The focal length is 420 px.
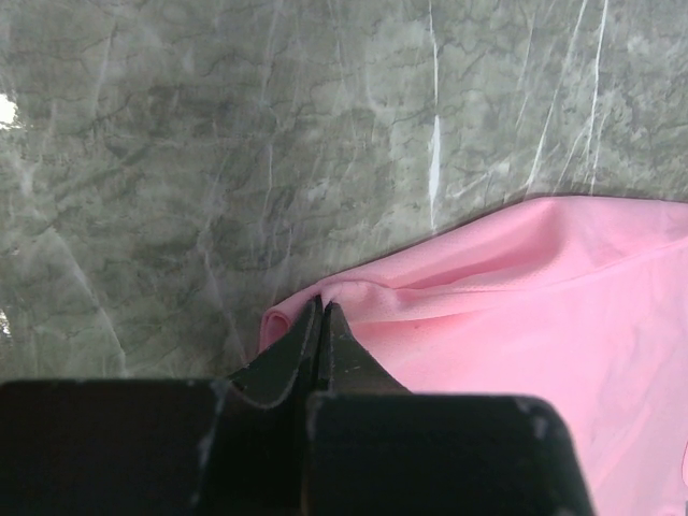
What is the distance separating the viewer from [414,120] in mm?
153

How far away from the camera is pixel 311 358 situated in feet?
0.31

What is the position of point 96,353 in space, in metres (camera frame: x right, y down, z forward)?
(-0.073, 0.027, 0.123)

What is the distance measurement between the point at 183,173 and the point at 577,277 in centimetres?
21.2

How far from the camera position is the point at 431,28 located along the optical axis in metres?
0.14

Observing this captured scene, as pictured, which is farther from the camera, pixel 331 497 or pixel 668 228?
pixel 668 228

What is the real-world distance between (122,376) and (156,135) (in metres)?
0.07

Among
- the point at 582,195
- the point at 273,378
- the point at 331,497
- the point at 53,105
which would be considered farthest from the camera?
the point at 582,195

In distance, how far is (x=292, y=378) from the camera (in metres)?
0.08

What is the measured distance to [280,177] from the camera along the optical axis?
13.5cm

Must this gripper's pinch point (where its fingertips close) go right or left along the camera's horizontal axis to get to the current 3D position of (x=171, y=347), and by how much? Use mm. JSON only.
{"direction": "left", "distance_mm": 49}

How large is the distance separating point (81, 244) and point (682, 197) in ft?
1.10

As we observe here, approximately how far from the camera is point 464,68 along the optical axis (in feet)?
0.51

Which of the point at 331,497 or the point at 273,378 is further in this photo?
the point at 273,378

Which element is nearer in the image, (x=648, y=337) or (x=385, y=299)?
(x=385, y=299)

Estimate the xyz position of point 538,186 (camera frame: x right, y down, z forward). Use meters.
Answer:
(0.093, -0.035, 0.198)

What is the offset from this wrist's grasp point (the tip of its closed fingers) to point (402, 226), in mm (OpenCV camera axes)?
(29, -31, 16)

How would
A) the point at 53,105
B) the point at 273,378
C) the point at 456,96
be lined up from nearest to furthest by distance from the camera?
the point at 273,378 → the point at 53,105 → the point at 456,96

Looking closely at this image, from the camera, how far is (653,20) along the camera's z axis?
203mm

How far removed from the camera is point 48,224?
0.11m

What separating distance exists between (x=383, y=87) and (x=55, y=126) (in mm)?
97

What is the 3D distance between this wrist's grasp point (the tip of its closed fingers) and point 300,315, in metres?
0.02

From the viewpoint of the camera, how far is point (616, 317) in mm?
273

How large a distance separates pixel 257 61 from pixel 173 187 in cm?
4.4

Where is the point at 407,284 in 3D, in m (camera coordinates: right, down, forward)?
(0.027, 0.010, 0.174)

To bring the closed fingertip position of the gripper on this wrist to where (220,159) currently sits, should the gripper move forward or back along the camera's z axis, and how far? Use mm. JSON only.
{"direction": "back", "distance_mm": 25}

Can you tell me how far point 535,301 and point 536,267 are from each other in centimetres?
2.4
